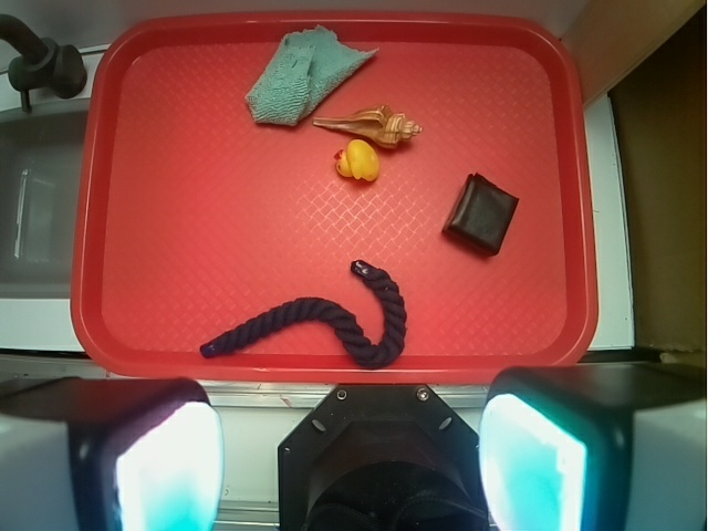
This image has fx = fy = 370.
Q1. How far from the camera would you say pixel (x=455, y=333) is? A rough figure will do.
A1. 25cm.

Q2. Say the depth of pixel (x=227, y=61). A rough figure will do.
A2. 27cm.

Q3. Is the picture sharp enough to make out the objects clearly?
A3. Yes, the objects are in fairly clear focus, though there are very bright glowing patches near the bottom corners.

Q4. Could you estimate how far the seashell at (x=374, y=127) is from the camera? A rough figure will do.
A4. 26cm.

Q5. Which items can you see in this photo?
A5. There is a teal cloth, a spiral seashell, a yellow rubber duck, a dark brown block-like object, a dark twisted rope, a red tray, and part of a sink with a faucet.

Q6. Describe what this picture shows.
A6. A gripper's camera looks down at a red tray holding a few small objects, set beside a small grey sink.

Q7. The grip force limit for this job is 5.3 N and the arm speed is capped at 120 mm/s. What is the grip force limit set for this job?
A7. The grip force limit is 5.3 N.

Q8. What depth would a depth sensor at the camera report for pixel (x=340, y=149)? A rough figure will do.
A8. 26cm.

